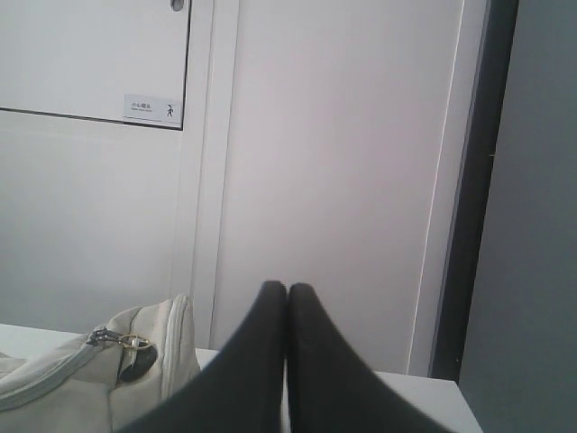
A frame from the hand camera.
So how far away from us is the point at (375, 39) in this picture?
105.1 cm
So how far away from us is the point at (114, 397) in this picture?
36.0 cm
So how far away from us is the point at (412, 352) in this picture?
112.3 cm
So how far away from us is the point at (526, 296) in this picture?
78.1 cm
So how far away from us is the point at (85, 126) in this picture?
113.5 cm
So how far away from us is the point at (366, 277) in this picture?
111.4 cm
